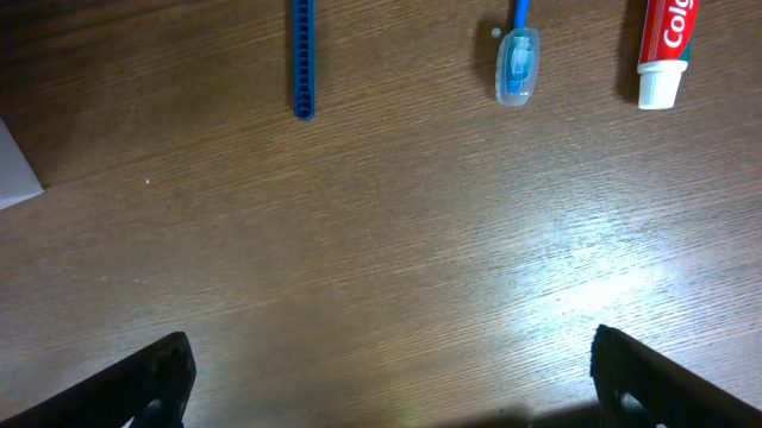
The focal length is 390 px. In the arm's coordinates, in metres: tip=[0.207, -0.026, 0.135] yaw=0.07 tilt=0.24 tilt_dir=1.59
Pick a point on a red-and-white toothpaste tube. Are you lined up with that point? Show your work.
Red-and-white toothpaste tube: at (670, 46)
Spot straight below the gripper: (375, 224)
Offset right in the image ~ 0.153 m
Offset up in the image ~ 0.101 m
Image right, in the arm's axes = (cos(yaw), sin(yaw)) = (cos(0.07), sin(0.07)) = (0.998, 0.070)
Image up, in the arm's axes = (-sin(yaw), cos(yaw)) = (-0.070, 0.998)
Move = offset right * image right + offset up * image up = 0.153 * (0.998, 0.070) + 0.101 * (-0.070, 0.998) = (0.146, 0.112) m
Goal = tip + move = (0.207, -0.026) + (0.146, 0.112) = (0.353, 0.086) m
Length of the move = sqrt(0.146**2 + 0.112**2) = 0.184 m
Lined up (within 0.02 m)? 0.184 >= 0.02, so no
